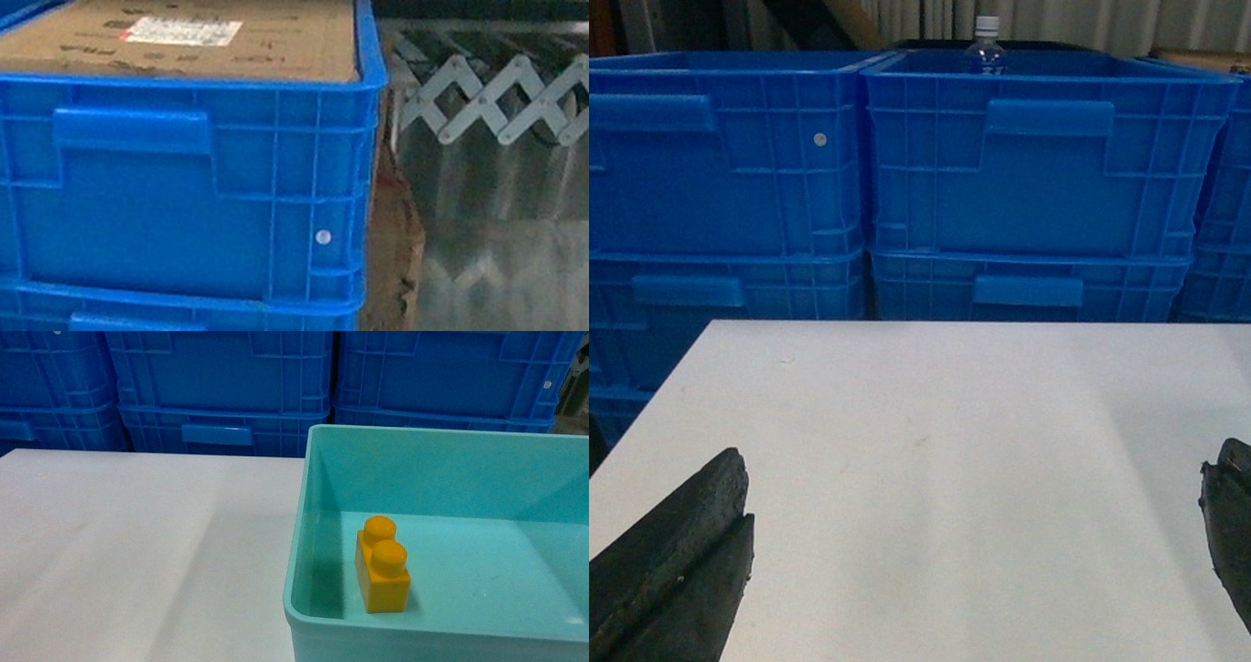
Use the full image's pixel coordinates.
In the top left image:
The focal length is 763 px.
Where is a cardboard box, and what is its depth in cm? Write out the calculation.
Pixel: (171, 33)
Endpoints: (19, 28), (355, 38)
Size in pixels = sqrt((355 - 19)^2 + (38 - 28)^2) = 336 px
Real size ≈ 28.2 cm
Depth = focal length * real size / size in pixels = 763 * 28.2 / 336 = 64.0 cm
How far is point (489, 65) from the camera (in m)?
1.239
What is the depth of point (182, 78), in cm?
51.2
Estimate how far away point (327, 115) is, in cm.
48.2
